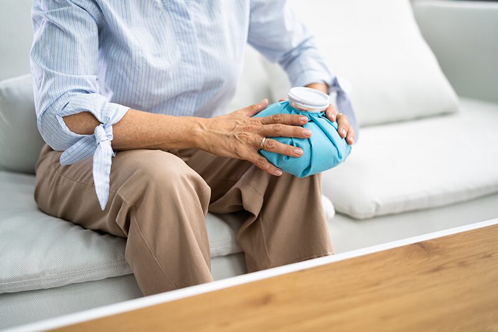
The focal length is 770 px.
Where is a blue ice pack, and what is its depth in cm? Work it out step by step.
Position in the image: (312, 147)
Edge pixels: (254, 116), (344, 159)
Apparent size = √((344 − 254)² + (159 − 116)²) = 100 px
Real size ≈ 17.6 cm
Distance = focal length × real size / apparent size = 770 × 17.6 / 100 = 135.5 cm
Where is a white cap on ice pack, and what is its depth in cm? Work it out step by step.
Position in the image: (308, 99)
Edge pixels: (287, 95), (330, 103)
Apparent size = √((330 − 287)² + (103 − 95)²) = 44 px
Real size ≈ 7.7 cm
Distance = focal length × real size / apparent size = 770 × 7.7 / 44 = 134.8 cm
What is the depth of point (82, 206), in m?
1.417
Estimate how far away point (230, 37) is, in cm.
156.6
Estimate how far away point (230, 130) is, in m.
1.409
